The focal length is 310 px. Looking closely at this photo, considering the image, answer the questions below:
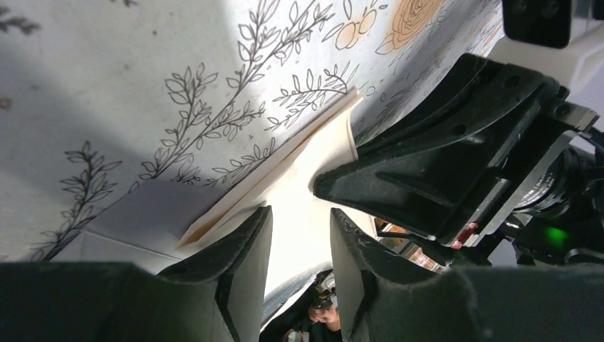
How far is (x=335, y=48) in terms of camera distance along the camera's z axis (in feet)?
0.312

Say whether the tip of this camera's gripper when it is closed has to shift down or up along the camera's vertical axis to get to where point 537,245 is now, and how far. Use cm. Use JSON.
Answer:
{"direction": "down", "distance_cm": 3.5}

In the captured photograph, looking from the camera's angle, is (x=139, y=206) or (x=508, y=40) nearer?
(x=139, y=206)

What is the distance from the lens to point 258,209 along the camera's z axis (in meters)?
0.139

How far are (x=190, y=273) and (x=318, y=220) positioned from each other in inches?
5.65

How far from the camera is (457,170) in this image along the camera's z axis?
6.66 inches

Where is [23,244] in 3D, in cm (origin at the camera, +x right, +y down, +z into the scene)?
(-5.7, 1.4, 6.1)

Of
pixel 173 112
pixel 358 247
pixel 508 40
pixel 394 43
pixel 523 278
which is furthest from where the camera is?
pixel 508 40

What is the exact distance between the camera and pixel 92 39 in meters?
0.044

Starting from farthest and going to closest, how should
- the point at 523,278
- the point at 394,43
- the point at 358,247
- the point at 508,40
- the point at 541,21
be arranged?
the point at 508,40 → the point at 541,21 → the point at 394,43 → the point at 358,247 → the point at 523,278

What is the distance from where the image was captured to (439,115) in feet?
0.560

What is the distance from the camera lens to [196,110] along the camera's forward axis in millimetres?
70

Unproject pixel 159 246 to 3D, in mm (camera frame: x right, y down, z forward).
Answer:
(-49, 25, 103)

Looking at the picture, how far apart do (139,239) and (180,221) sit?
14 mm

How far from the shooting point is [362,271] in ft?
0.235

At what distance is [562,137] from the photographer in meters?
0.147

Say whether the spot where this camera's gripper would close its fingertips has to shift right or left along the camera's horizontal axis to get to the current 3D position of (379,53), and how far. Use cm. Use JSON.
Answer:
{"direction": "right", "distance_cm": 3.3}

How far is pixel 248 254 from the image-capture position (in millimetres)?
88

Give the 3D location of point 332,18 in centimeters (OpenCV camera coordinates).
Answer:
(0.8, -4.3, 8.4)

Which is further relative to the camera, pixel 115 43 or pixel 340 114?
pixel 340 114

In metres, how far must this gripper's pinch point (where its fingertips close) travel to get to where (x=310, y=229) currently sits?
0.064

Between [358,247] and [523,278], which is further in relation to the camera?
[358,247]

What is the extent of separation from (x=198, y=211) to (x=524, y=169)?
16.0 cm

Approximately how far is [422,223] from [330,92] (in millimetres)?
106

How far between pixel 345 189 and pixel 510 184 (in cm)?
8.7

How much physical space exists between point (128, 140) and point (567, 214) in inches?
10.40

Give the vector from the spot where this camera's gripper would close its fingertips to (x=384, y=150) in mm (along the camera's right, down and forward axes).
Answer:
(46, -31, 14)
